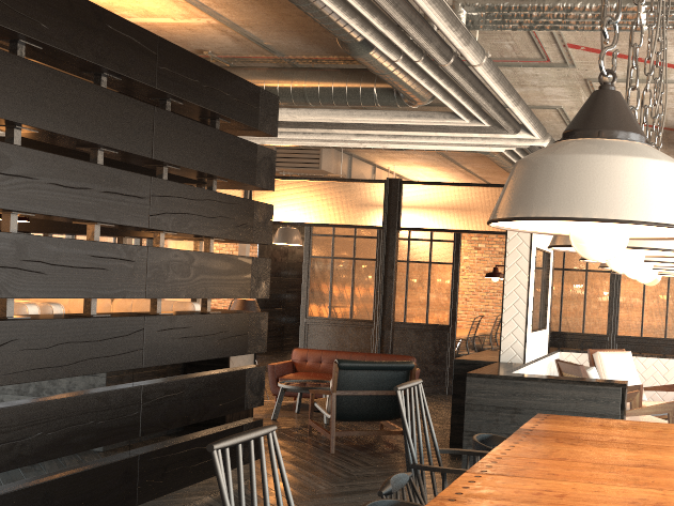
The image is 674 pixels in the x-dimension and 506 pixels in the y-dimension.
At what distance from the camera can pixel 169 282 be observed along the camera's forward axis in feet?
18.0

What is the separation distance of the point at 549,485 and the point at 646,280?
866mm

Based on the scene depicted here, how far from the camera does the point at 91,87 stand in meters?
4.83

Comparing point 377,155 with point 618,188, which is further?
point 377,155

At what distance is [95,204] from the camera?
16.0 feet

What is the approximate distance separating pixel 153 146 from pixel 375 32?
142cm

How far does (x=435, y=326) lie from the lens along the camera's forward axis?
39.3ft

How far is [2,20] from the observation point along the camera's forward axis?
4287 millimetres

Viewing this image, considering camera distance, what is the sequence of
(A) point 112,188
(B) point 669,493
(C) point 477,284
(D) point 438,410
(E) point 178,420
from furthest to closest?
(C) point 477,284, (D) point 438,410, (E) point 178,420, (A) point 112,188, (B) point 669,493

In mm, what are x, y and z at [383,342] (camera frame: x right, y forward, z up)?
(597, 11148, -1114)

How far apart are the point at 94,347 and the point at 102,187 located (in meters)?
0.81

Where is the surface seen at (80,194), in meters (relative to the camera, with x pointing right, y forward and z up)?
(-1.21, 4.77, 0.27)

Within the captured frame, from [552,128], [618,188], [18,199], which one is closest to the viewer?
[618,188]

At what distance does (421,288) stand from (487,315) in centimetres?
374

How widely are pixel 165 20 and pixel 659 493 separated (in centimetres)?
479

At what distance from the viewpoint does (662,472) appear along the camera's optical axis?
3.16 m

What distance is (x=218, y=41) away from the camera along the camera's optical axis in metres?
6.78

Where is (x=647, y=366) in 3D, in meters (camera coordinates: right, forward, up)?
(3.36, 9.22, -1.23)

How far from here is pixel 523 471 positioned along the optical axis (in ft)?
10.4

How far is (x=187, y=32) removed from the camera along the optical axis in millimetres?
6638

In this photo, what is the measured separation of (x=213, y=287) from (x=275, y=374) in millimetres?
4558

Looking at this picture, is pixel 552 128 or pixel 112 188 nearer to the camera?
pixel 112 188

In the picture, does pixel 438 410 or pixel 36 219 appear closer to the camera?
pixel 36 219
